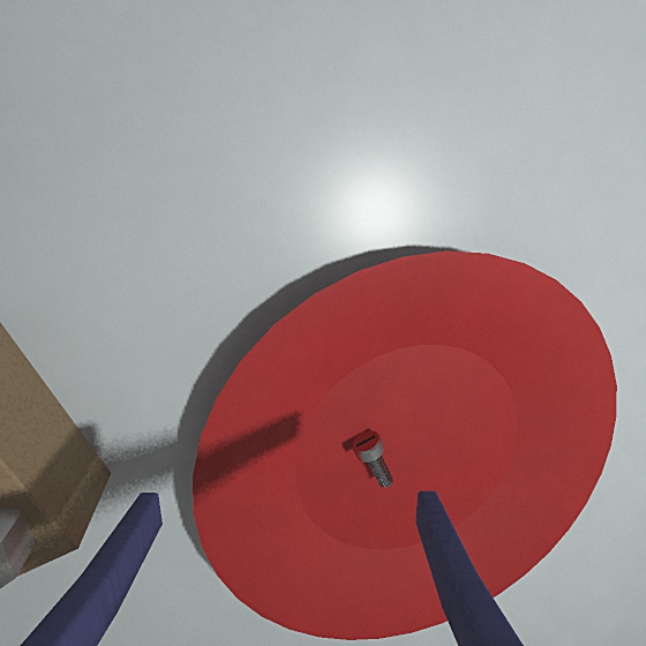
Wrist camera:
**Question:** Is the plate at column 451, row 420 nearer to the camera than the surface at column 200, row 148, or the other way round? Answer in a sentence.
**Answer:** From the camera's viewpoint, the closer of the surface at column 200, row 148 and the plate at column 451, row 420 is the surface at column 200, row 148.

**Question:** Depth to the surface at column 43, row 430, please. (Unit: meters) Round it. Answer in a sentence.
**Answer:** Looking through the camera, the surface at column 43, row 430 is about 0.15 meters away.

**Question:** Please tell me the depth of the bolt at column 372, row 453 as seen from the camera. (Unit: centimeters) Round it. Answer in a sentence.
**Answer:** The bolt at column 372, row 453 lies at roughly 19 centimeters from the camera.

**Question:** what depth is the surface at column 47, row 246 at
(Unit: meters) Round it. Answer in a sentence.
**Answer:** The surface at column 47, row 246 appears at a camera distance of 0.15 meters.

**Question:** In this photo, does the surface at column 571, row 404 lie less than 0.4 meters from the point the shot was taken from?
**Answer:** yep

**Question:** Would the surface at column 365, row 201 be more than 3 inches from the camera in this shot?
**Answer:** yep

